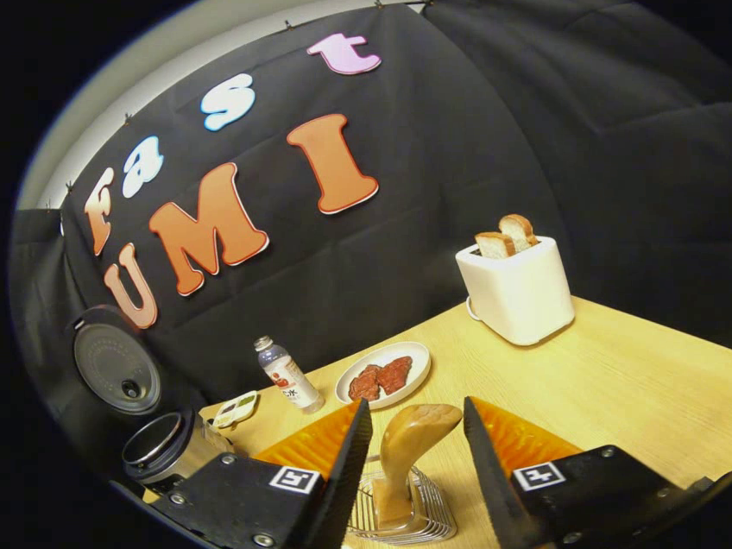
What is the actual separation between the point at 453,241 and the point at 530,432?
2.179 ft

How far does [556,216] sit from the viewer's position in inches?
26.71

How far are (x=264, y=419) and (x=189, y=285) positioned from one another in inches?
18.73

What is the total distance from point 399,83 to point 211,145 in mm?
581

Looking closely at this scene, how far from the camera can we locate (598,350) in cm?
26.0

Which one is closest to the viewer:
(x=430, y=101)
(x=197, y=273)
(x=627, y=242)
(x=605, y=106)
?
(x=605, y=106)

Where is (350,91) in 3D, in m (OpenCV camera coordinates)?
(-0.071, -0.589, 0.627)

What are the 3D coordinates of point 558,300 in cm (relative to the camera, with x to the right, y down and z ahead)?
(27.5, 4.3, 32.6)

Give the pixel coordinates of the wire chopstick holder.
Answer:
[411,514]

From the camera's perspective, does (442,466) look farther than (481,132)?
No

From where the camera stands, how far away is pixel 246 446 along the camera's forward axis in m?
0.43

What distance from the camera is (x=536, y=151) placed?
0.64 metres

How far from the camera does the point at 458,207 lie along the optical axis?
68.6 cm

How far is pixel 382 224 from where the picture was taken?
2.281ft

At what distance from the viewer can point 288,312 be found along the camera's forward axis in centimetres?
73.2

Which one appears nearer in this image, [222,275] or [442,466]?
[442,466]

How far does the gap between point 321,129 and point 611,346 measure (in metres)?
0.82

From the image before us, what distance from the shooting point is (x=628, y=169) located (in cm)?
38.5
